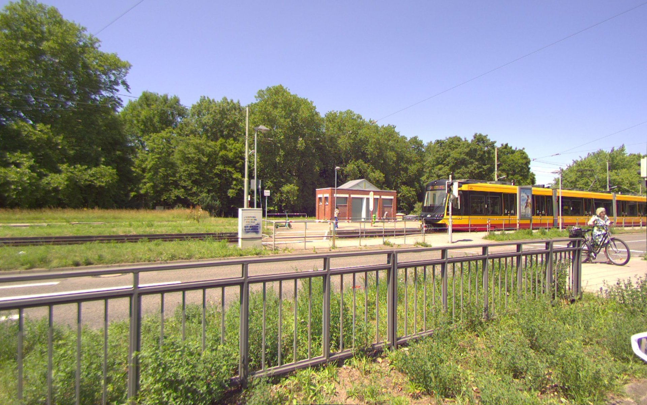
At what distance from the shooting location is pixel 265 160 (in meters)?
53.5

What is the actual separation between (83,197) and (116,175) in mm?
4700

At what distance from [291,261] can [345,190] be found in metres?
23.9

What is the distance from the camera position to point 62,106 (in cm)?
3684

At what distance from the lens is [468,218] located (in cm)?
2158

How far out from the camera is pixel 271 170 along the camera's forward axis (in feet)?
179

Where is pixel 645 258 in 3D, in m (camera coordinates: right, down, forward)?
(9.45, 1.51, 9.83)

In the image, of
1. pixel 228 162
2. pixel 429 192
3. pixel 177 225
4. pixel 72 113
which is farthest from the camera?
pixel 228 162

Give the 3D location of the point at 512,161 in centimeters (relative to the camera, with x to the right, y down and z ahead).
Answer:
(3651, -821, 6517)

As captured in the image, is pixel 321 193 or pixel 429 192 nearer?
pixel 429 192

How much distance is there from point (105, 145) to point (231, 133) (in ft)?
68.6

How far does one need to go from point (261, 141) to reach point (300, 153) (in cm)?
730

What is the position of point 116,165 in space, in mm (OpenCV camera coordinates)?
(-27597, -4932, 43676)

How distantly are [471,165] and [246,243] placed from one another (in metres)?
56.4

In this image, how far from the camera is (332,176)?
69471mm

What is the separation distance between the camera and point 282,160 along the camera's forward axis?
55.1 meters

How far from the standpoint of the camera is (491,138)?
60307 millimetres

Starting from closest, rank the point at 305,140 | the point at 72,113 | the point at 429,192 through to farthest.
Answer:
the point at 429,192 < the point at 72,113 < the point at 305,140

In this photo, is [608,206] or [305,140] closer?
[608,206]

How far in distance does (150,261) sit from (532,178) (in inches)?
3325

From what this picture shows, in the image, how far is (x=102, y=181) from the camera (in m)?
36.2

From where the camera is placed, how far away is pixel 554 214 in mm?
27055
